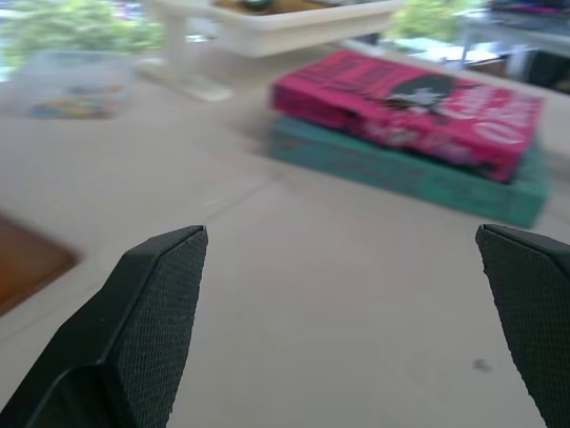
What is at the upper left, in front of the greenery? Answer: A clear plastic container
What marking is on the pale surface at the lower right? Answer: There is a small dark spot on it.
For this image, determine the depth of the spot at pixel (504, 180). No need to be exact. Answer: It's roughly 0.32 m from the lens.
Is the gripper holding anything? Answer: No, it's empty.
